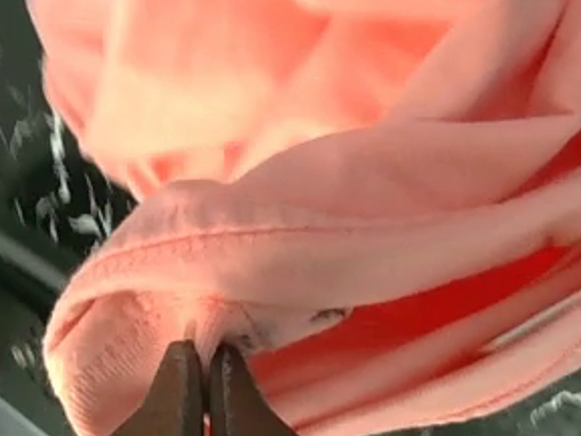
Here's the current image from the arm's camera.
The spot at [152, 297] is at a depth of 5.5 in.
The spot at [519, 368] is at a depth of 6.4 in.
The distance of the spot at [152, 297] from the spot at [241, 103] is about 5.7 in.
